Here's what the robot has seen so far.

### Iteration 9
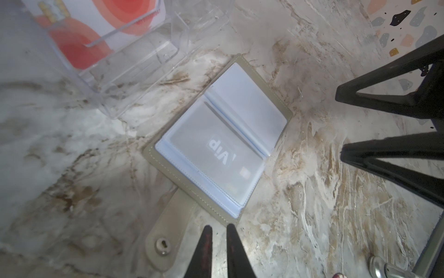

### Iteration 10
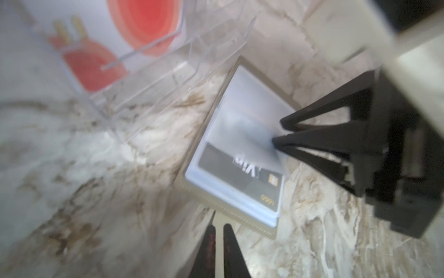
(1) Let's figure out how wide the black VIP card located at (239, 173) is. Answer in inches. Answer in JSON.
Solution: {"result_in": 1.1}
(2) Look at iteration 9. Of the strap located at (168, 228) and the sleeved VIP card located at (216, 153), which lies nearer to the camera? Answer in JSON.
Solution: {"result": "strap"}
